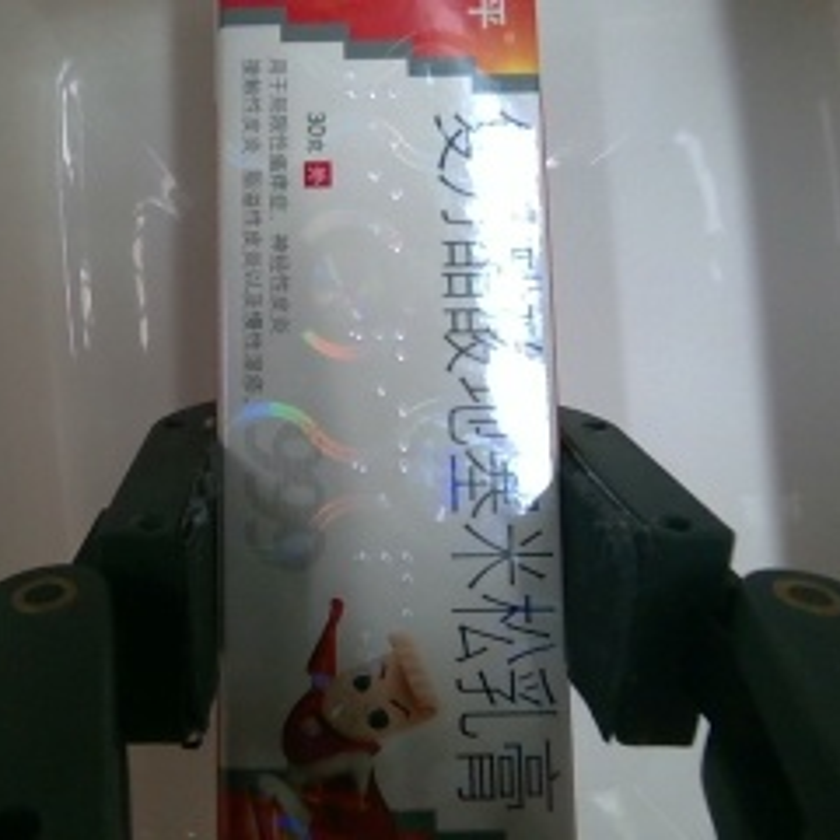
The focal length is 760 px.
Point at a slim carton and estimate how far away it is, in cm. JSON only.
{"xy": [386, 351], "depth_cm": 8.9}
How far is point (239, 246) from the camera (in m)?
0.090
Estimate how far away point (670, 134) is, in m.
0.142
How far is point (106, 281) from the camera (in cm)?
14.3
